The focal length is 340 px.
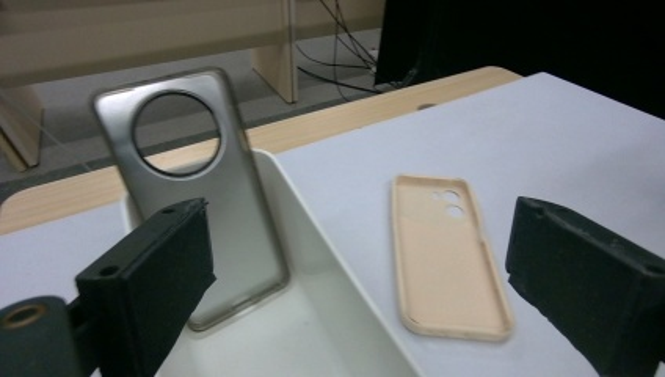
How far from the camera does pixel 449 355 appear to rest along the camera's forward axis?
0.233 metres

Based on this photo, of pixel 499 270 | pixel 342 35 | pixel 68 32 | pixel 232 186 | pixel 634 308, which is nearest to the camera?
pixel 634 308

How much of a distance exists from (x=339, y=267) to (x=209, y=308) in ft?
0.405

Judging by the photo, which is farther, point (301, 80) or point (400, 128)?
point (301, 80)

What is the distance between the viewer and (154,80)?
0.666 feet

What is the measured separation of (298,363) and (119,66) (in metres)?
1.565

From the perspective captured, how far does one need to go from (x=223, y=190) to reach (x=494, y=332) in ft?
0.713

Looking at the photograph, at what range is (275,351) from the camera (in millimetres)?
230

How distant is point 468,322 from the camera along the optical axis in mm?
251

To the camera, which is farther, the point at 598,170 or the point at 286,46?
the point at 286,46

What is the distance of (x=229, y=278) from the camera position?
247mm

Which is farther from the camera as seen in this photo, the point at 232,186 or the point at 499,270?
the point at 499,270

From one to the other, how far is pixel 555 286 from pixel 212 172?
0.201 meters

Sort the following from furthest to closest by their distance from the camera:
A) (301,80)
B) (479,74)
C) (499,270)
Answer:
(301,80) > (479,74) > (499,270)

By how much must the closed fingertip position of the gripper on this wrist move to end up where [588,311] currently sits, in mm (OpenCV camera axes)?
(44, 18, -44)

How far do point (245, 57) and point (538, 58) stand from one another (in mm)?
1800

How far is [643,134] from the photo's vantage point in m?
0.453

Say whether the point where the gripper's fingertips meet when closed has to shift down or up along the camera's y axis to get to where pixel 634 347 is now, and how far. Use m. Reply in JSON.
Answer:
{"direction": "down", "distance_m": 0.022}

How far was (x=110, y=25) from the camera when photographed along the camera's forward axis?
1.283 metres

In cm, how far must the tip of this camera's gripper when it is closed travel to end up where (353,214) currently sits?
21.8

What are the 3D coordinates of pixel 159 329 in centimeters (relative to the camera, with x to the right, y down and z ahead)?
(-3.6, 2.9, 7.0)

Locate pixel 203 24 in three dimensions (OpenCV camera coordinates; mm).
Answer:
(-546, -696, 1433)

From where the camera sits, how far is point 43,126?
166.7 cm

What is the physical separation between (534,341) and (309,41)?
7.895ft

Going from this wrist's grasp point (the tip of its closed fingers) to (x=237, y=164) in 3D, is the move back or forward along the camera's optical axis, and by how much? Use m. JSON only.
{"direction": "forward", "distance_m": 0.120}

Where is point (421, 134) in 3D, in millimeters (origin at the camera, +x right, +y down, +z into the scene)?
(115, -71, 441)

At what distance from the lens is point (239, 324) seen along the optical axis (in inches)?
9.59
